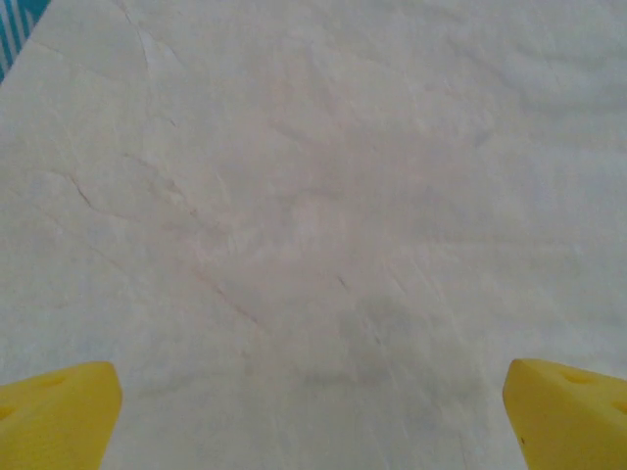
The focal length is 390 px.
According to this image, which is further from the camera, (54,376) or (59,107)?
(59,107)

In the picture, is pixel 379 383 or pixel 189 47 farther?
pixel 189 47

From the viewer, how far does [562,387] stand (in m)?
0.073

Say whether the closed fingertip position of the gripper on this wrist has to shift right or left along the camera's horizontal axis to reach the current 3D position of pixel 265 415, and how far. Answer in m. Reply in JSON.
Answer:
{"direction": "left", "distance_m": 0.018}

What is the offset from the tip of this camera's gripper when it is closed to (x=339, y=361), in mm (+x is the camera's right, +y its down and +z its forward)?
(12, 16, 63)

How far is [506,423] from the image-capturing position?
0.466 feet

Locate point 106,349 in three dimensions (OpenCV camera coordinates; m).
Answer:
(-0.091, 0.051, 0.173)

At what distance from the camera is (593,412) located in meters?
0.065

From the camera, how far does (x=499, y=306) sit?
0.152m

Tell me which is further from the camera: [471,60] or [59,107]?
[59,107]

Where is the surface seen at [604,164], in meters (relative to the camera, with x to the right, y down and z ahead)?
(0.123, -0.030, 0.157)

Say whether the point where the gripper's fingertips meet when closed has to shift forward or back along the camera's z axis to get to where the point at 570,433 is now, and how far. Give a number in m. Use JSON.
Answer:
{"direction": "back", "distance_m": 0.021}

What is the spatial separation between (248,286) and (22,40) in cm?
19.9

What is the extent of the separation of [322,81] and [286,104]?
0.068 feet

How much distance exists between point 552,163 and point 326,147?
0.096 m

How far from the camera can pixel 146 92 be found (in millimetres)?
200

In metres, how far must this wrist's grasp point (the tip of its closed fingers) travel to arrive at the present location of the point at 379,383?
0.069

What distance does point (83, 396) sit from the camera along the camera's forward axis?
8.0cm

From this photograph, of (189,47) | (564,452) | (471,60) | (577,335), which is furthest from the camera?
(189,47)

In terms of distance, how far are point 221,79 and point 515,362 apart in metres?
0.178

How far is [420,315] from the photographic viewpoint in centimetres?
15.5

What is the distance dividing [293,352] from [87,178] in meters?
0.133

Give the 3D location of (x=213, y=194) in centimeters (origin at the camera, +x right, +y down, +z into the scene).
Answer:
(-4.5, -2.0, 18.1)

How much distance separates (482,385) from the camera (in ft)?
0.480

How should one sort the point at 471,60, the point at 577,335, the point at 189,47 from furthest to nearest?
the point at 189,47, the point at 471,60, the point at 577,335

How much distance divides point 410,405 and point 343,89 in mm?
142

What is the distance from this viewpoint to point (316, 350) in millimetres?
159
